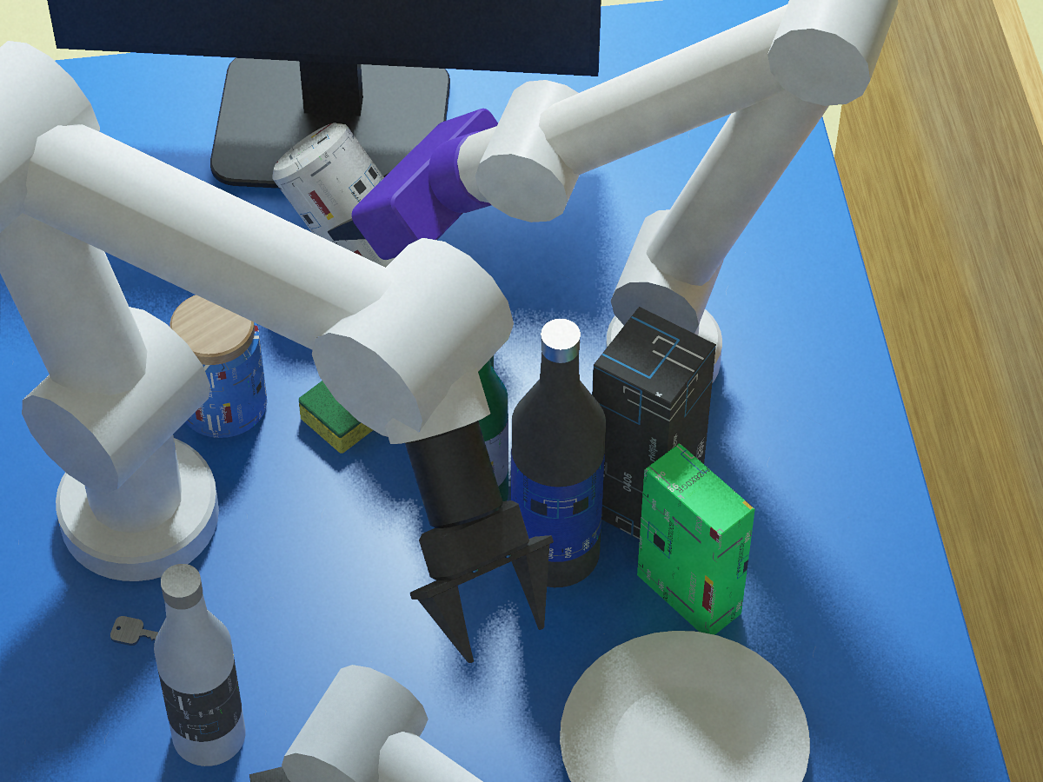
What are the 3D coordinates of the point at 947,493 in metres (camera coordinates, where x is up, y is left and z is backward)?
(-0.100, -0.414, -2.581)

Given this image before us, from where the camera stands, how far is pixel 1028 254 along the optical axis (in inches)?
87.10

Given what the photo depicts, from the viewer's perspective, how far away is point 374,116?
2.568 metres

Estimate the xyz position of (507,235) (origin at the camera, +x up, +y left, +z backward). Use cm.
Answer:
(14.6, 1.3, -249.2)

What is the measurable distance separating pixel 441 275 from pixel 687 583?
38.9cm

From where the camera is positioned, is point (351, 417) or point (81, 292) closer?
point (81, 292)

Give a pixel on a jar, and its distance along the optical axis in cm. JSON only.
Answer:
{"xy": [223, 367], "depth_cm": 226.8}

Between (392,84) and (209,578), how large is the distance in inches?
22.95

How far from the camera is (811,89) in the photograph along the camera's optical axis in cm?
200.8

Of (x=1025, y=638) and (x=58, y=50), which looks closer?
(x=1025, y=638)

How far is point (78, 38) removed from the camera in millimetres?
2494

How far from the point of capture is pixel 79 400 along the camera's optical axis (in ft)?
6.886

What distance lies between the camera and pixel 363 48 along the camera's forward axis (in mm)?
2478

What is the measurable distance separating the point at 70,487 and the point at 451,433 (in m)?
0.453

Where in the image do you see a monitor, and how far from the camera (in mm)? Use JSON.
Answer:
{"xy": [336, 62], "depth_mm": 2497}

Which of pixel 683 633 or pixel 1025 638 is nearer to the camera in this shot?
pixel 683 633

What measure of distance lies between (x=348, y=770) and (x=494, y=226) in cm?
100.4

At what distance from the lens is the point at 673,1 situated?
105.40 inches

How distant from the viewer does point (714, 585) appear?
215.8 centimetres
